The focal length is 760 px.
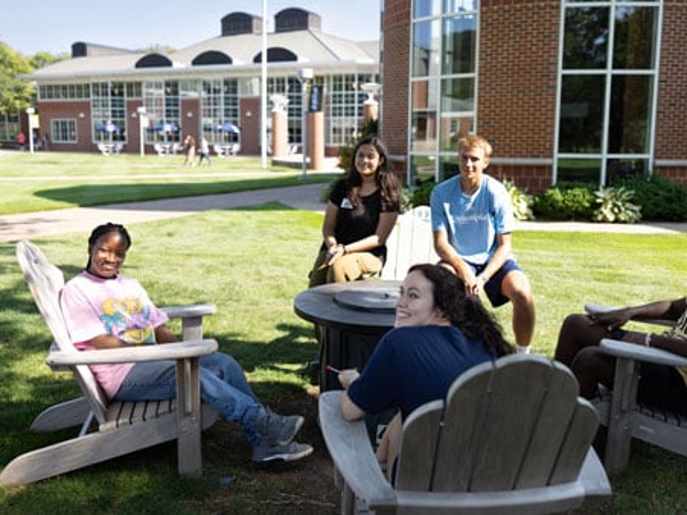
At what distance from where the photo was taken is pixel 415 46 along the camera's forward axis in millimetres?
16796

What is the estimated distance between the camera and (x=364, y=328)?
3694mm

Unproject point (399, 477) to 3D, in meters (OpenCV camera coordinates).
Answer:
(0.17, 0.66, 2.29)

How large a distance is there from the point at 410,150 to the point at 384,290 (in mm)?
13036

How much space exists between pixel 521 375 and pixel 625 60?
1419 cm

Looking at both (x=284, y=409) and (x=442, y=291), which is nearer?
(x=442, y=291)

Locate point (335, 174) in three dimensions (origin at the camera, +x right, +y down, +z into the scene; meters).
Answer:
(-0.31, -3.31, 30.20)

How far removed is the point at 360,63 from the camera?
5098 centimetres

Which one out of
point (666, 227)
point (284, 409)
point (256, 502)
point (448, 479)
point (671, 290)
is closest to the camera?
point (448, 479)

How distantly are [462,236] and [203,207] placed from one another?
454 inches

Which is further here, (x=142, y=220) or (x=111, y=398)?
(x=142, y=220)

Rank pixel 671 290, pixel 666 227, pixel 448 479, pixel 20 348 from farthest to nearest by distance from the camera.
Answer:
1. pixel 666 227
2. pixel 671 290
3. pixel 20 348
4. pixel 448 479

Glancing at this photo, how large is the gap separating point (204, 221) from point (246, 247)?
3086mm

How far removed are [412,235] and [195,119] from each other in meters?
57.7

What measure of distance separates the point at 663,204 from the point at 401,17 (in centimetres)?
707

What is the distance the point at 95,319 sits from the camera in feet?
11.8

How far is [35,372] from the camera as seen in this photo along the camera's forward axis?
16.8ft

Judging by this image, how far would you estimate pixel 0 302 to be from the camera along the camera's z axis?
7003 mm

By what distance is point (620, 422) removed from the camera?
144 inches

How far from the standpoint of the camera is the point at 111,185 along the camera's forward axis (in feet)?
72.0

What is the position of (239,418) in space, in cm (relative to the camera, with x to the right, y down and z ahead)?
(-50, 77, 364)

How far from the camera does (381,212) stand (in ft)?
17.5

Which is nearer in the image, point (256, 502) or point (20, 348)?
point (256, 502)
